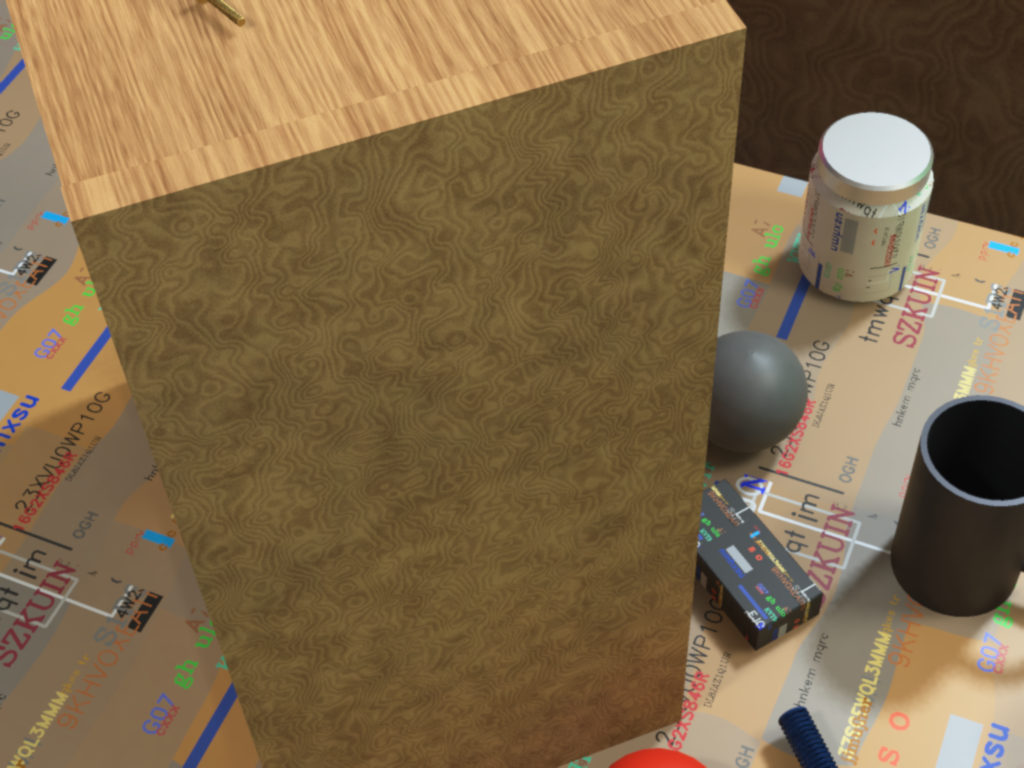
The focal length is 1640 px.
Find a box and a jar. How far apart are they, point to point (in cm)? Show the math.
Box: at (750, 570), depth ≈ 84.1 cm
Jar: at (866, 207), depth ≈ 91.8 cm
Offset in the image plane ≈ 20.8 cm
Depth offset = 91.8 - 84.1 = 7.7 cm
Straight-line distance = sqrt(offset in the image plane^2 + depth offset^2) = sqrt(20.8^2 + 7.7^2) = 22.2 cm
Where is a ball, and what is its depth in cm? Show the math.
Pixel: (755, 392)
Opposite edges: (754, 451), (765, 334)
Size in the image = sqrt((765 - 754)^2 + (451 - 334)^2) = 118 px
Real size ≈ 6.3 cm
Depth = focal length * real size / size in the image = 1640 * 6.3 / 118 = 87.6 cm
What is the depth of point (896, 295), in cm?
98.3
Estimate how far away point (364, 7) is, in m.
0.489
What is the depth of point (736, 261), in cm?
100.5
